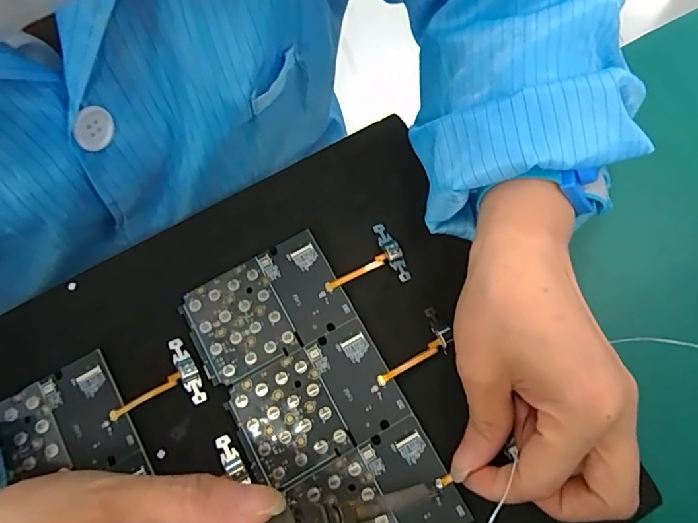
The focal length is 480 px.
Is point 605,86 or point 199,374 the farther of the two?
point 199,374

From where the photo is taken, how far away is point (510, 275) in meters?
0.201

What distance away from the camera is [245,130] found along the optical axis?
26.8 cm

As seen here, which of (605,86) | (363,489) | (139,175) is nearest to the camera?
(605,86)

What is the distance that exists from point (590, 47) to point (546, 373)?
0.160 meters

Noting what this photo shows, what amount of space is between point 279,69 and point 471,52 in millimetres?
99

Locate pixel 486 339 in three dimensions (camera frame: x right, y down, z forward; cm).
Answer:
(5.8, 3.3, 20.1)

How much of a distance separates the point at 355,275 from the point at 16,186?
16.1cm

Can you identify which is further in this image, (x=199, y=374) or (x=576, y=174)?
(x=199, y=374)

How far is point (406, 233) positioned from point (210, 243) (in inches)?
4.26

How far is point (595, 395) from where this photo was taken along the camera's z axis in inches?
6.87

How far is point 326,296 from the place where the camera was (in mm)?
258

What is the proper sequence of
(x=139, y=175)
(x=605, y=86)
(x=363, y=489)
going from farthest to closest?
(x=139, y=175) > (x=363, y=489) > (x=605, y=86)

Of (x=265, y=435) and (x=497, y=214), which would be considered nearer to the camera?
(x=497, y=214)

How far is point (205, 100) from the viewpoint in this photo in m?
0.239

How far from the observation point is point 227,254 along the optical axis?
26.8 cm

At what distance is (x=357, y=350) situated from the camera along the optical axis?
0.249 metres

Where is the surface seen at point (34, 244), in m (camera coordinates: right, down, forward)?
(-0.160, -0.009, 0.256)

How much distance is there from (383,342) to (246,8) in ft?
0.556

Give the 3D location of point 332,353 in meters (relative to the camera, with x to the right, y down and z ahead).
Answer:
(-0.008, 0.047, 0.250)

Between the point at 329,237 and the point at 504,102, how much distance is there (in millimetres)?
115

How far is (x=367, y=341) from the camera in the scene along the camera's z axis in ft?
0.822

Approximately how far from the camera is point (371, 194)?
276 millimetres
